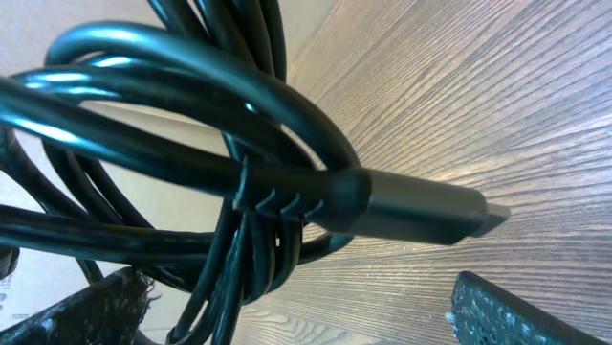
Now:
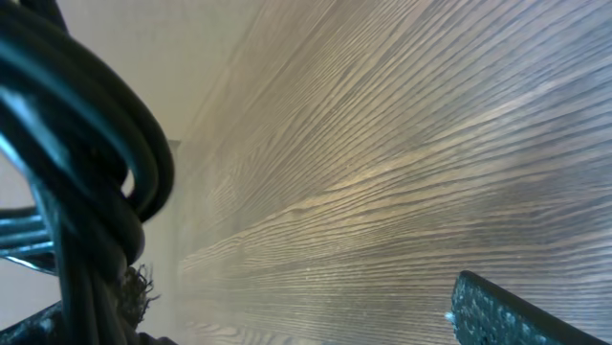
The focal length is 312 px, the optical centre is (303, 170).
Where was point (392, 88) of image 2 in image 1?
[477, 91]
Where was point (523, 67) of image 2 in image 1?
out of view
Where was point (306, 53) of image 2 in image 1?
[380, 52]
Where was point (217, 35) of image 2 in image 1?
[287, 33]
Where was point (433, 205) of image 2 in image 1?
[518, 213]
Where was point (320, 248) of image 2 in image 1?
[384, 247]
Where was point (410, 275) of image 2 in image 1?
hidden
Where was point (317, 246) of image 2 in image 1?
[381, 245]
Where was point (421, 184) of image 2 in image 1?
[505, 190]
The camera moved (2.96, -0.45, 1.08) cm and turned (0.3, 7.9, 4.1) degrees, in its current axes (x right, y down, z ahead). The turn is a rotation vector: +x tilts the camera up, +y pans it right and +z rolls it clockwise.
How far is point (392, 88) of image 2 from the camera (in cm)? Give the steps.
Match in image 1: (477, 91)
Lens distortion: small
Corrected for the turn = (477, 91) rotated by (-0.3, -7.9, -4.1) degrees = (419, 88)
Shift in x = 419 - 392 = 27 px
Pixels from centre = 419 - 303 = 116 px
Depth = (focal length * move right - pixels from centre * move ahead) / shift = (312 * 2.96 - 116 * 1.08) / 27 = (923.52 - 125.28) / 27 = 798.24 / 27 = 29.6 cm
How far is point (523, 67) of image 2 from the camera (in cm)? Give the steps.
Match in image 1: out of view, so can't triangulate
Estimated depth ≈ 19.9 cm
